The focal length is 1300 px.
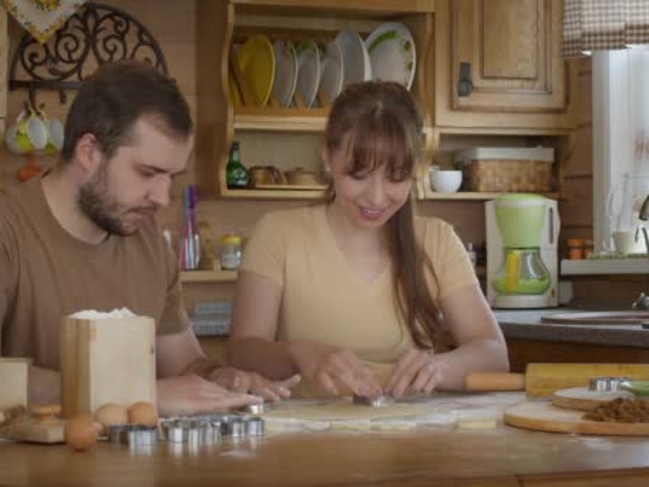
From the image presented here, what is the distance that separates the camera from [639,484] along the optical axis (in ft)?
4.60

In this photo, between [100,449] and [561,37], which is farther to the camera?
[561,37]

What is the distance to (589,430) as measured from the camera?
1703 millimetres

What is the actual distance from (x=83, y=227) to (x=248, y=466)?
90cm

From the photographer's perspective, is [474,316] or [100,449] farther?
[474,316]

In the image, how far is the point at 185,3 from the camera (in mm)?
4606

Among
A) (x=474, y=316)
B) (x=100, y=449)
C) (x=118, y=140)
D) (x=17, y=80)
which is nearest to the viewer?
(x=100, y=449)

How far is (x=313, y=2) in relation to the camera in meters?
4.43

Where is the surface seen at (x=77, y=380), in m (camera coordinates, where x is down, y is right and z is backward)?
(0.18, -0.32, -1.67)

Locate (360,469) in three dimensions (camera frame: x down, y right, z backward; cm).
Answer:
(24, 4, -139)

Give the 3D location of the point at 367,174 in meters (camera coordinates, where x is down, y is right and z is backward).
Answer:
(-0.13, 0.08, -2.46)

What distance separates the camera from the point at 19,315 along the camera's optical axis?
2148 mm

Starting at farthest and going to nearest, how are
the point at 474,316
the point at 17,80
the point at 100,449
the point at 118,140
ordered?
the point at 17,80 → the point at 474,316 → the point at 118,140 → the point at 100,449

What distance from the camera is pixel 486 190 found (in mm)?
4767

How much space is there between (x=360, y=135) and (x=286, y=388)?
60cm

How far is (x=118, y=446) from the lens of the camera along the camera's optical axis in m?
1.58

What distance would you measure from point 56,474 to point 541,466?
52cm

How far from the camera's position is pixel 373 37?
468cm

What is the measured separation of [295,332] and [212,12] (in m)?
2.08

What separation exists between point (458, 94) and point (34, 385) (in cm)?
296

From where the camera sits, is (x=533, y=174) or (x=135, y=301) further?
(x=533, y=174)

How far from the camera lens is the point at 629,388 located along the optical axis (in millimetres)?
1940

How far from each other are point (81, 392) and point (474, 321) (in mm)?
1116
